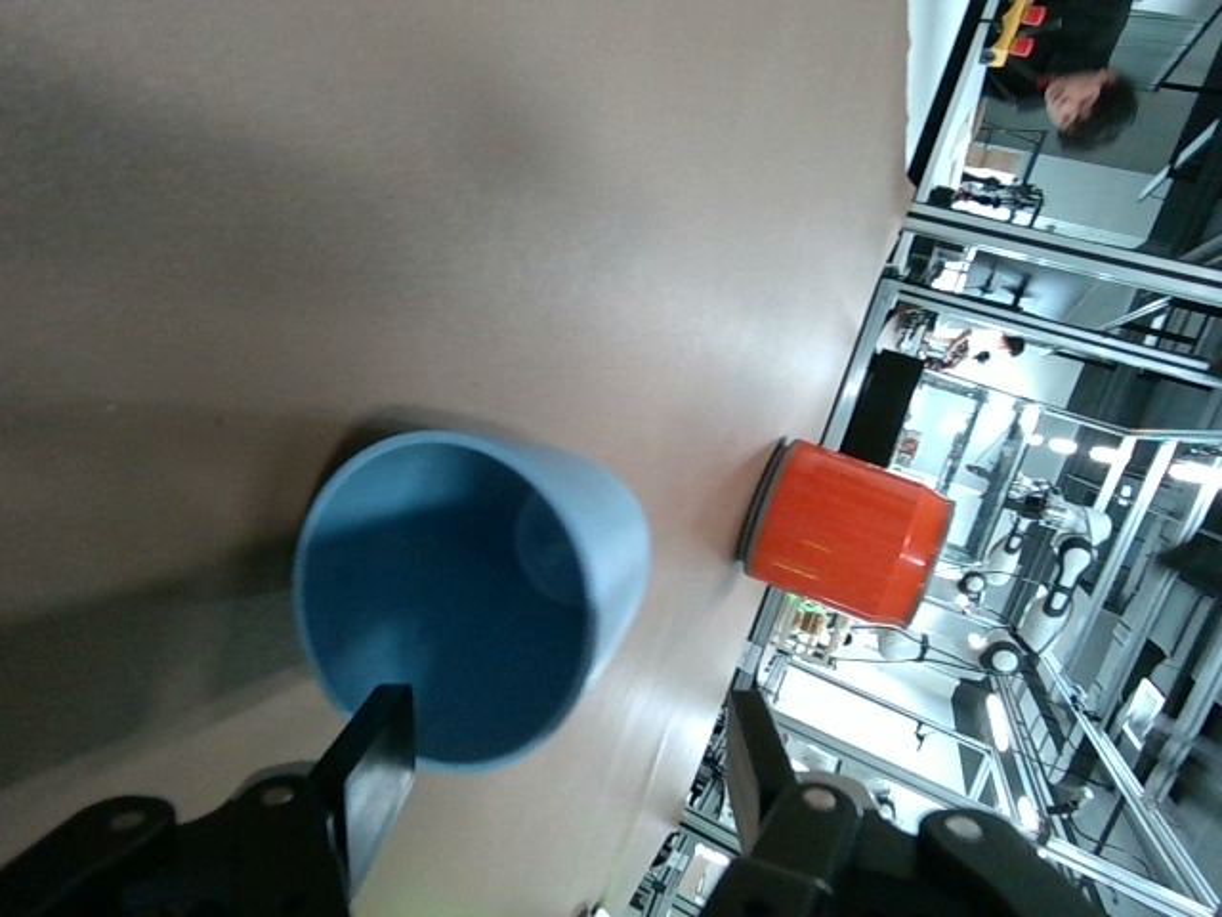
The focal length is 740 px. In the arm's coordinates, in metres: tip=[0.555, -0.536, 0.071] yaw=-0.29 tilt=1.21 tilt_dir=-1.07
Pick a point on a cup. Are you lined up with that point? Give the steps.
Cup: at (468, 595)
Spot straight below the gripper: (326, 621)
Error right in the image ≈ 0.042 m
Error up in the image ≈ -0.038 m, after correcting for the viewing angle (in raw pixels, the point is above the landing spot)
Image right, in the arm's axes = (cos(yaw), sin(yaw)) = (cos(-0.29), sin(-0.29)) = (0.958, -0.286)
Image up, in the arm's axes = (-sin(yaw), cos(yaw)) = (0.286, 0.958)
Move = error right × image right + error up × image up = 0.042 × (0.958, -0.286) + (-0.038) × (0.286, 0.958) = (0.029, -0.048) m
Goal = tip + move = (0.555, -0.536) + (0.029, -0.048) = (0.584, -0.584) m
Distance to move = √(0.029² + (-0.048)²) = 0.056 m
Lined up (within 0.02 m)? 0.056 ≥ 0.02, so no
